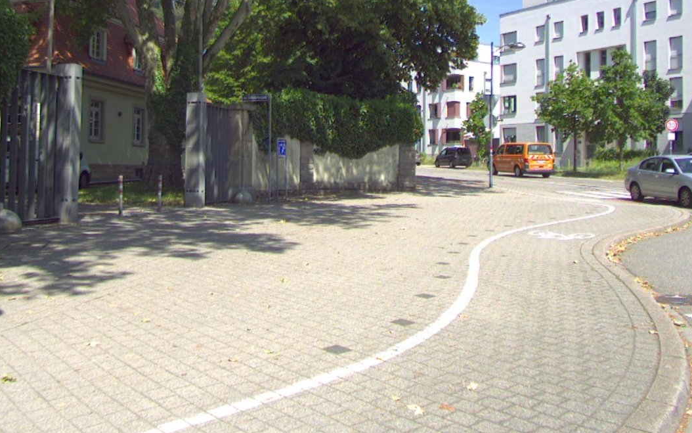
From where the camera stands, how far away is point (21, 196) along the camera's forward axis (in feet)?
36.1

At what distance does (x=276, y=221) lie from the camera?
13.2 meters

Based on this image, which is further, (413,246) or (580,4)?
(580,4)

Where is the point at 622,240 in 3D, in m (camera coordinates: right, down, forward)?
(4.61, 0.34, 11.97)

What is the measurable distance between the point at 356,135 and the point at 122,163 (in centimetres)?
1419

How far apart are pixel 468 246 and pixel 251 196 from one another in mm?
10132

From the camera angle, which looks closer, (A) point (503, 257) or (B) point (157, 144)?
(A) point (503, 257)

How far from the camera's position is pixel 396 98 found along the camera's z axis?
24.6m

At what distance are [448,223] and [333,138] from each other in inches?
390

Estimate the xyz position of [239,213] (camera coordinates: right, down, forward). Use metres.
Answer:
(-2.49, -0.05, 15.01)

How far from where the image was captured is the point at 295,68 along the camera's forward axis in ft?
84.8

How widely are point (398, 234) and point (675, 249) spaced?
4144 millimetres

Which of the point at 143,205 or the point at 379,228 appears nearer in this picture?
the point at 379,228

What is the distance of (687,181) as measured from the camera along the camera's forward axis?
20020 mm

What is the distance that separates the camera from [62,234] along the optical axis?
33.4ft

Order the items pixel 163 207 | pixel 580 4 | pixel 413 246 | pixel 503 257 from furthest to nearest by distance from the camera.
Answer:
pixel 580 4
pixel 163 207
pixel 413 246
pixel 503 257

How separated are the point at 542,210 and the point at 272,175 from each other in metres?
8.42

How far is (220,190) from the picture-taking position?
61.2 ft

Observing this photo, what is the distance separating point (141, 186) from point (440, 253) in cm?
1345

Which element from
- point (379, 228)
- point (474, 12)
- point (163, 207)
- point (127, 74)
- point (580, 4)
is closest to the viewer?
point (379, 228)

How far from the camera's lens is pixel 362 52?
2727cm

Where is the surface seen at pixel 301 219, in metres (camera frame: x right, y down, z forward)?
(-0.97, 0.05, 13.89)

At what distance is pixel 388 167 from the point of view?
23858 millimetres
